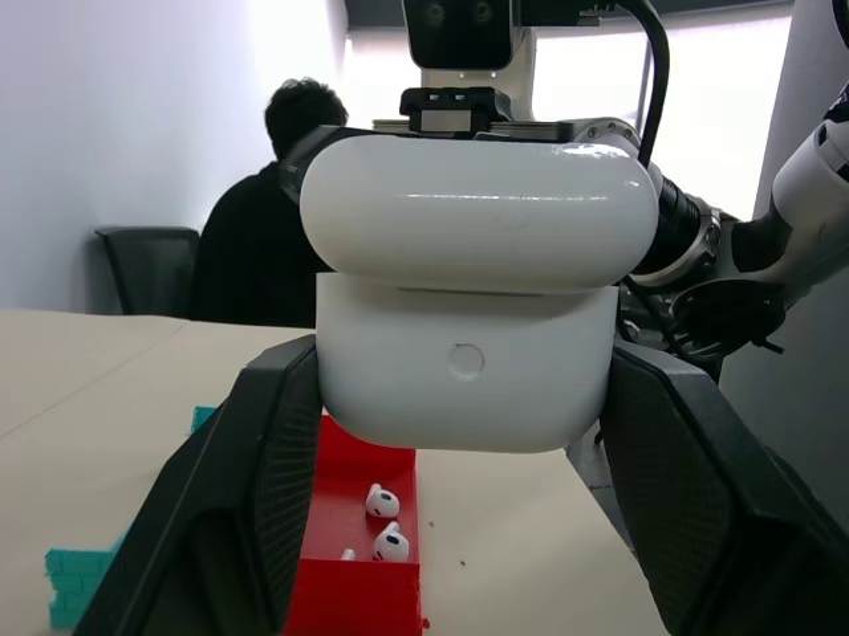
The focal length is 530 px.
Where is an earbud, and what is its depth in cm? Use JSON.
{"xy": [381, 502], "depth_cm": 27.4}
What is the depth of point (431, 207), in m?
0.073
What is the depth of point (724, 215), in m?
0.341
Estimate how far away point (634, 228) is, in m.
0.074
